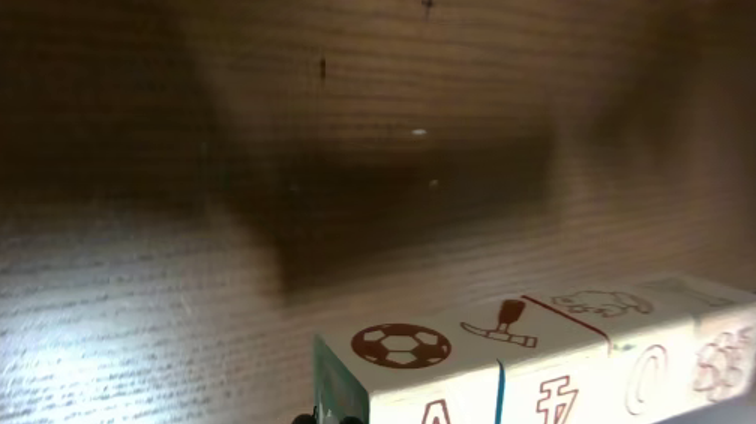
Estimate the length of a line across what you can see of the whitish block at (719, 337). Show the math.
True size ≈ 3.6 cm
Edge pixels: (698, 279), (740, 395)
Size in the image = √((740 - 698)² + (395 - 279)²) = 123 px
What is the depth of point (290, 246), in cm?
13.8
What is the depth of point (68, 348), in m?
0.116
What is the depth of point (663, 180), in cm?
23.3
